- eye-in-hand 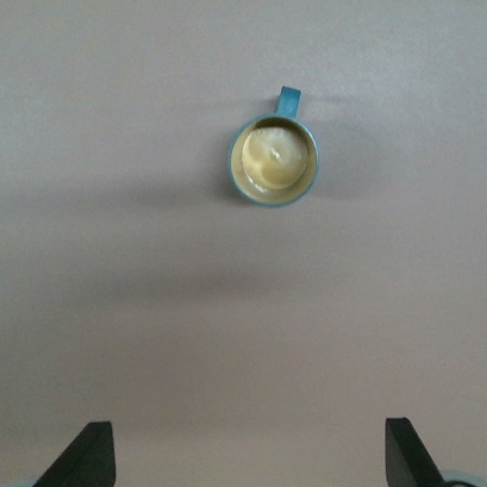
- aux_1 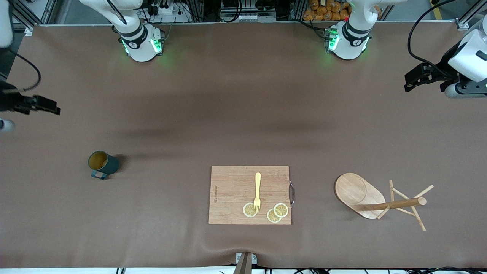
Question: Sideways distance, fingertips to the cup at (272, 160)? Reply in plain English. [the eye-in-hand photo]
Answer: Roughly 0.3 centimetres to the right.

